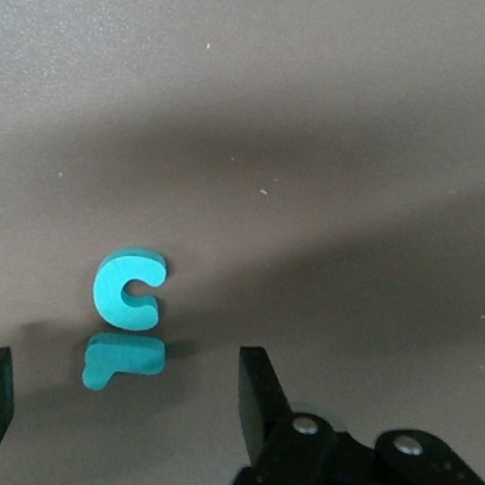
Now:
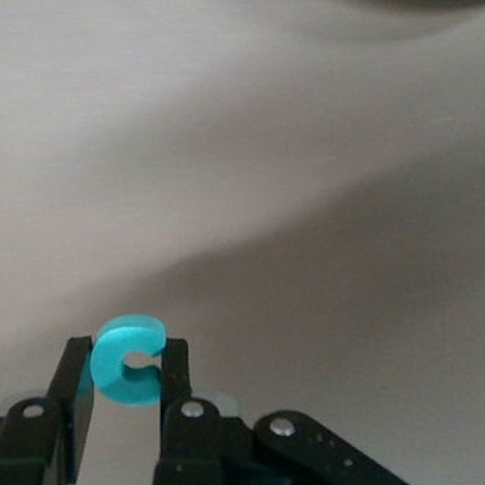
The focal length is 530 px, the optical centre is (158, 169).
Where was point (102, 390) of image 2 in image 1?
moved
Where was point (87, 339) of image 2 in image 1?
on the gripper
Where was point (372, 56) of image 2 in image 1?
out of view
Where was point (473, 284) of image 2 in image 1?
[238, 278]
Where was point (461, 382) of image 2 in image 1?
[209, 404]
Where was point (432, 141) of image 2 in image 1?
[207, 77]
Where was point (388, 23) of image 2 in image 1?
out of view
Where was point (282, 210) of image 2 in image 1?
out of view
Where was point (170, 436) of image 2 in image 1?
on the gripper
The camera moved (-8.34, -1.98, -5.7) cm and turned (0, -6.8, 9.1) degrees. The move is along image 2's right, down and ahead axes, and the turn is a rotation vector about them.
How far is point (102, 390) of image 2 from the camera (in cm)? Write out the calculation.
In image 1: it moved, so can't triangulate
Depth ≈ 15.3 cm
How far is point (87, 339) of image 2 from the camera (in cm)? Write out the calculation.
In image 1: it moves with the camera, so can't triangulate
Depth ≈ 15.9 cm
